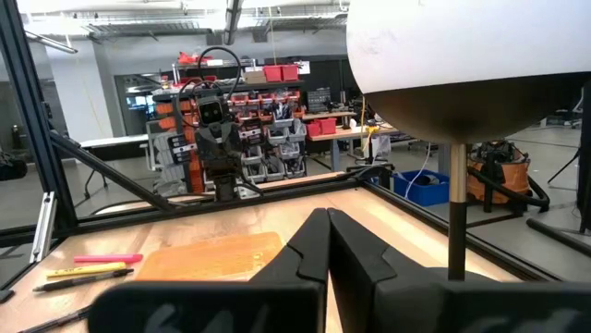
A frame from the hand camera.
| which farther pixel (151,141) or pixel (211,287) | pixel (151,141) |
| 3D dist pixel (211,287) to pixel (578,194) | 3.03 metres |
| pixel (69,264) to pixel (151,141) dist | 2.68 metres |
